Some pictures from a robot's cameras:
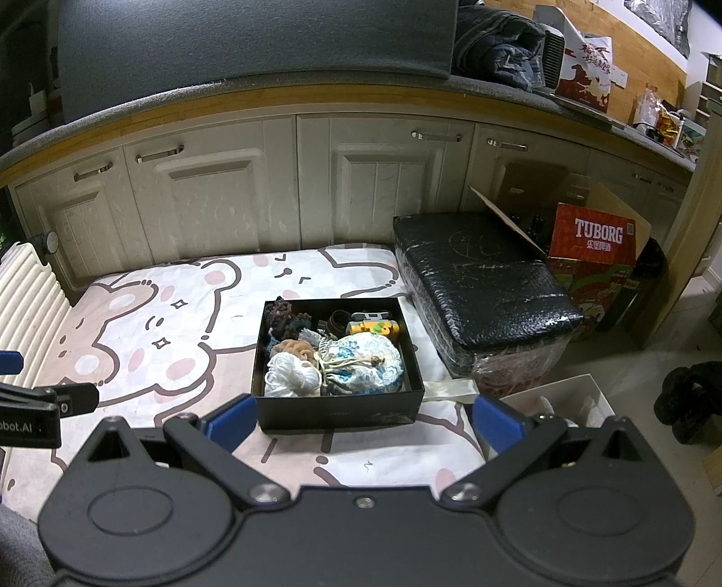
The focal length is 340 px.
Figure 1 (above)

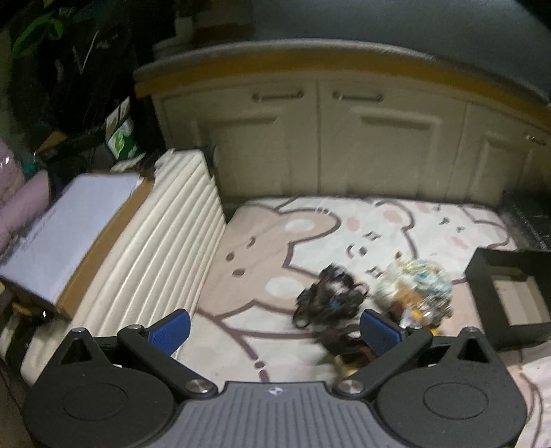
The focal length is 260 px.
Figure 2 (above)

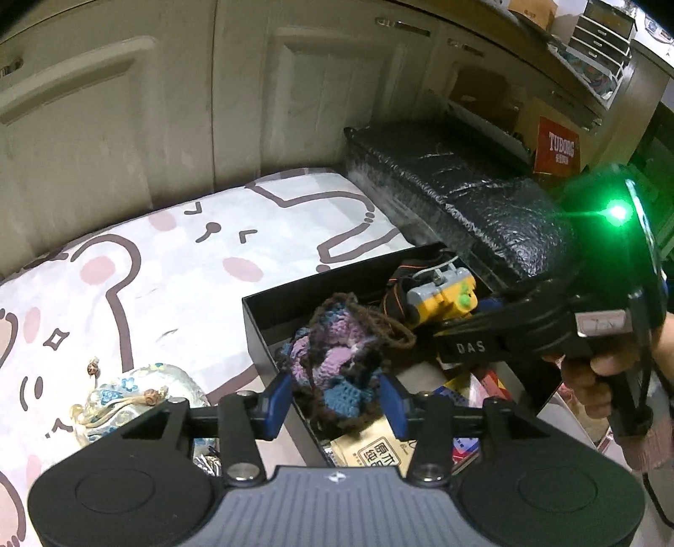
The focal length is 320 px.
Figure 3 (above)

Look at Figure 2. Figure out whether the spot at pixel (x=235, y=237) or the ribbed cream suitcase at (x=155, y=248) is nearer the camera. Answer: ribbed cream suitcase at (x=155, y=248)
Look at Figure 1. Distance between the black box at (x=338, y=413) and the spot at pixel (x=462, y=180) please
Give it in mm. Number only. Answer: 545
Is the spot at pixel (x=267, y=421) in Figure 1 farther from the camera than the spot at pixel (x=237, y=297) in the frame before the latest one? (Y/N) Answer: N
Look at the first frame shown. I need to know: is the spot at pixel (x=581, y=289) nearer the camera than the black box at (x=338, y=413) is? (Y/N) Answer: N
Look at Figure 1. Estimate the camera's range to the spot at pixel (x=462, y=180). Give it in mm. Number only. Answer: 662
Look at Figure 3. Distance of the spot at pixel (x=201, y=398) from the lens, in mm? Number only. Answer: 209
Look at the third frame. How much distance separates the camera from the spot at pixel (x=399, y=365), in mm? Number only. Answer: 262
